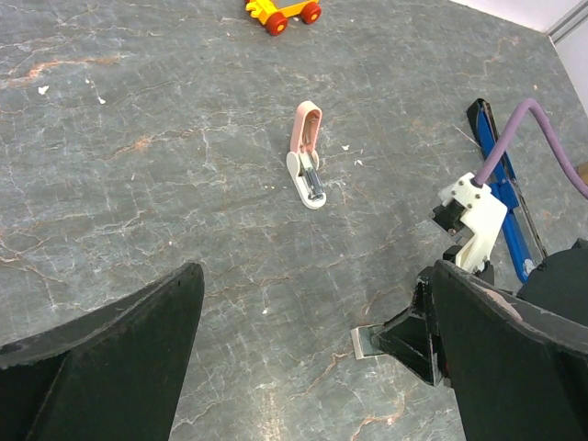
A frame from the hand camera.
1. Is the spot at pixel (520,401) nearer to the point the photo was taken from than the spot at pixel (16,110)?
yes
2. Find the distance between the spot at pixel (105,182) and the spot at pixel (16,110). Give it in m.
0.096
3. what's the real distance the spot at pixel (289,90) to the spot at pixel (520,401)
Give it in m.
0.456
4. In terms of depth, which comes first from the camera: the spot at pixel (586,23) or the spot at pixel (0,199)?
spot at pixel (0,199)
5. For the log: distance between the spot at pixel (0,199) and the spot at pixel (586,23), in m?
1.059
